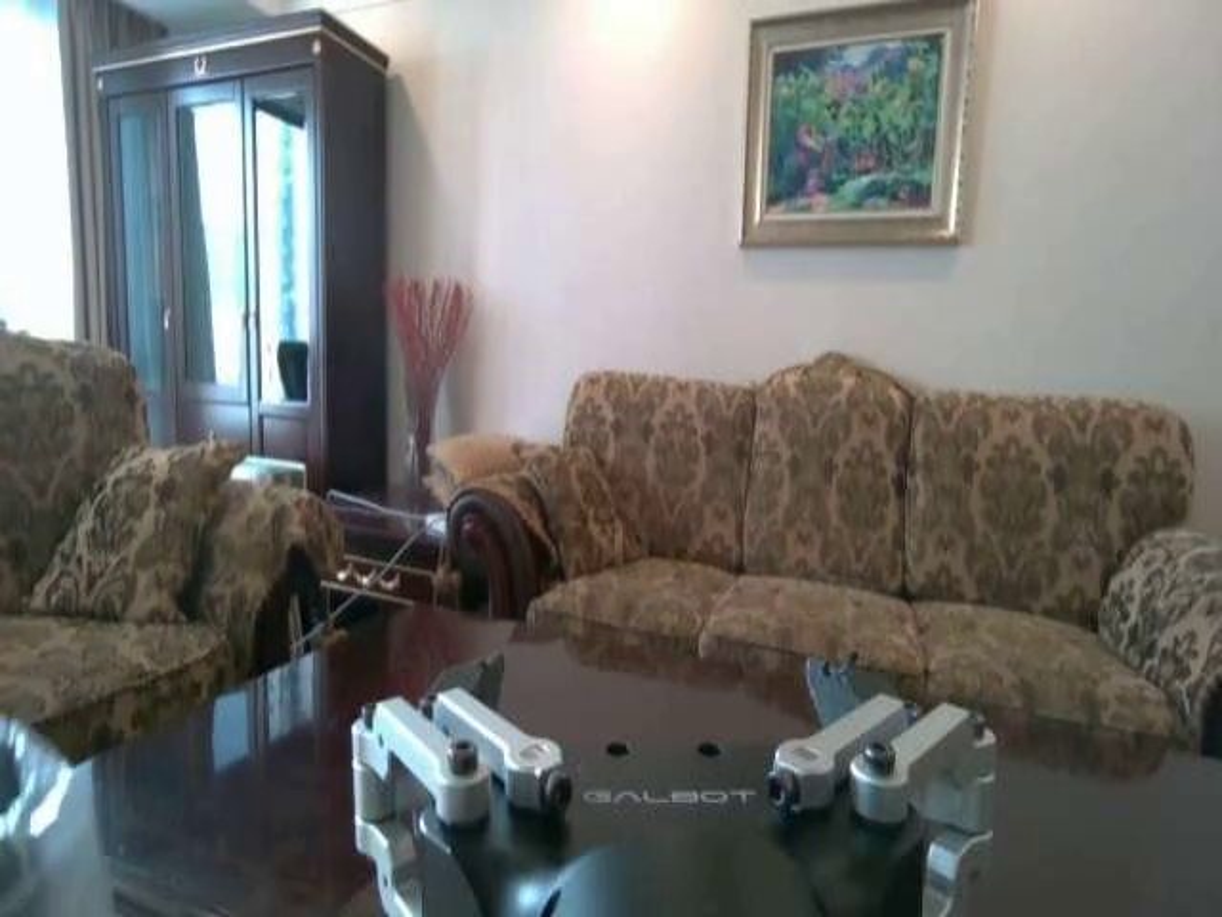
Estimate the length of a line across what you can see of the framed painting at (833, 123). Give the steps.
True span ≈ 77.8 cm
Edges: (749, 123), (965, 123)
Span in pixels = 965 - 749 = 216 px
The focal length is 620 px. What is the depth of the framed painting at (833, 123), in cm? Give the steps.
Depth = focal length × true span / span in pixels = 620 × 77.8 / 216 = 223.3 cm
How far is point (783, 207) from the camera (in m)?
2.482
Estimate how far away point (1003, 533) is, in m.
1.949
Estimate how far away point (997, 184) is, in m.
2.229
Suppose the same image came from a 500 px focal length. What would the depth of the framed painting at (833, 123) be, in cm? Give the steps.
Depth = focal length × true span / span in pixels = 500 × 77.8 / 216 = 180.1 cm
